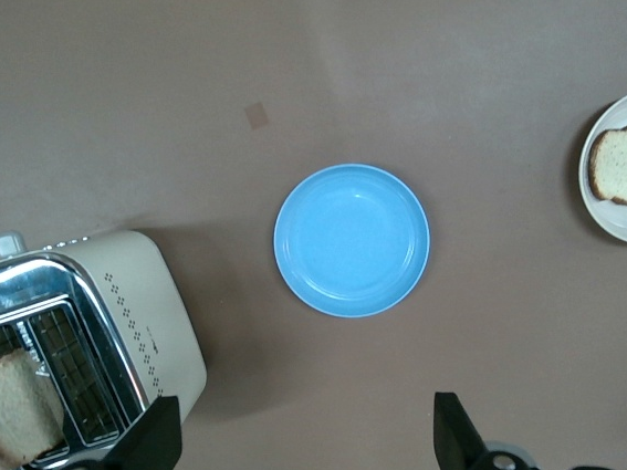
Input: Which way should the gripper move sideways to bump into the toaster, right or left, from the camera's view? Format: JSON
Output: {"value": "left"}
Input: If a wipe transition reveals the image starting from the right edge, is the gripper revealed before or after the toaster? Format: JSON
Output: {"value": "before"}
